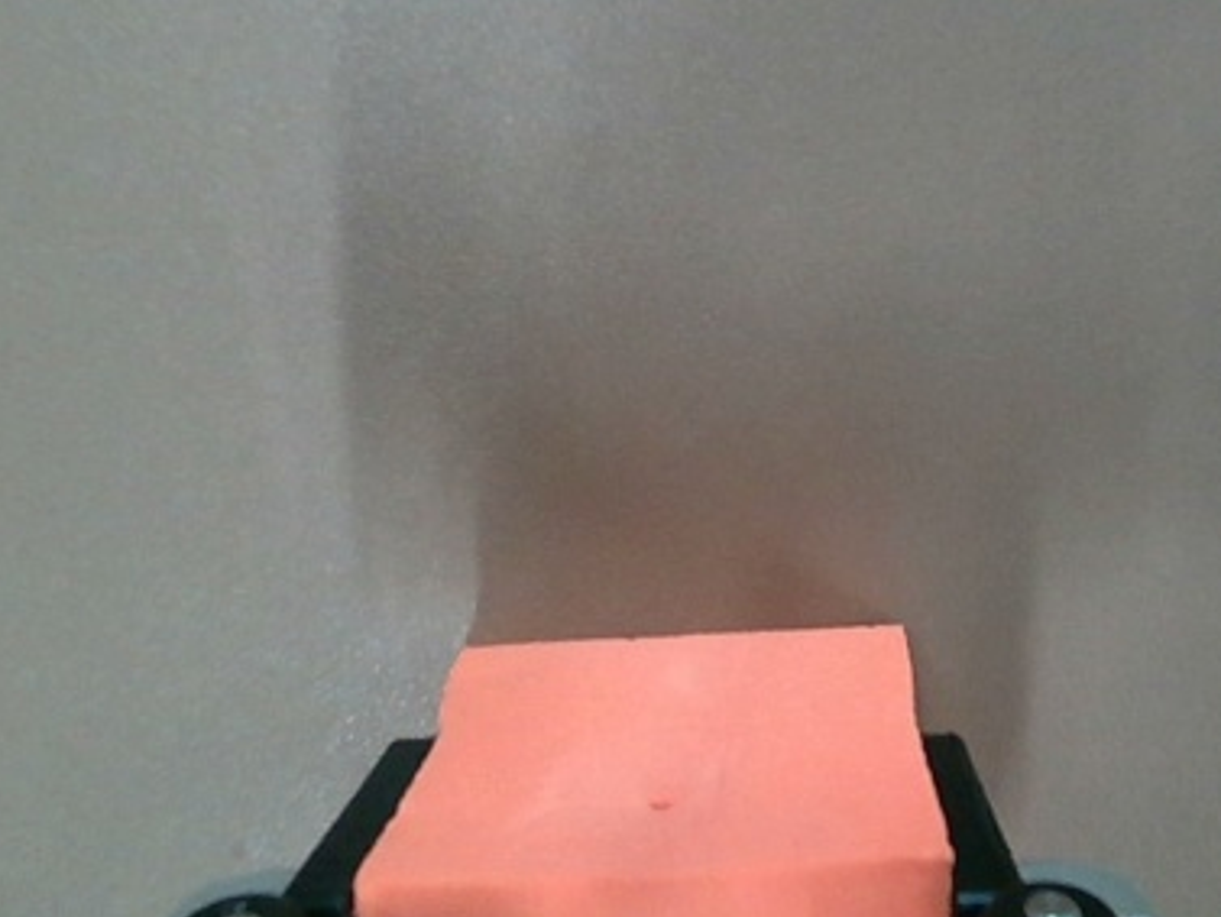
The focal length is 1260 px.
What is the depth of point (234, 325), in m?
0.166
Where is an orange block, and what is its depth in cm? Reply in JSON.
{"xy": [662, 863], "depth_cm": 12.0}
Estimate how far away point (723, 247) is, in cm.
16.6
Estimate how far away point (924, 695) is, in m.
0.177
